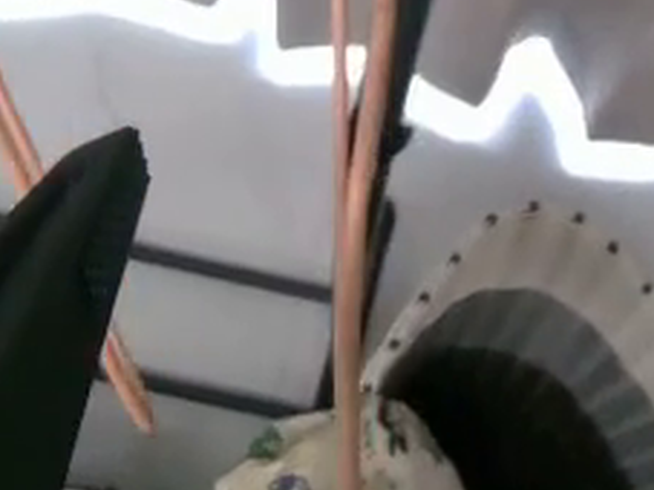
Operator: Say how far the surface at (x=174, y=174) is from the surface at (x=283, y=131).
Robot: about 0.143 m
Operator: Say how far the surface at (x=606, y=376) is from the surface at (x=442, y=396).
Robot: about 0.202 m
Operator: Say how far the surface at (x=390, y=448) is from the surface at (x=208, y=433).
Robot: about 0.490 m
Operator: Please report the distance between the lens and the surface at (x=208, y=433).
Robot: about 1.084 m
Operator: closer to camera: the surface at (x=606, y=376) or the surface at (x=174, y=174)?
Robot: the surface at (x=606, y=376)
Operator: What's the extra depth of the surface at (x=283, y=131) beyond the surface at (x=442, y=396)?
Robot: about 0.173 m
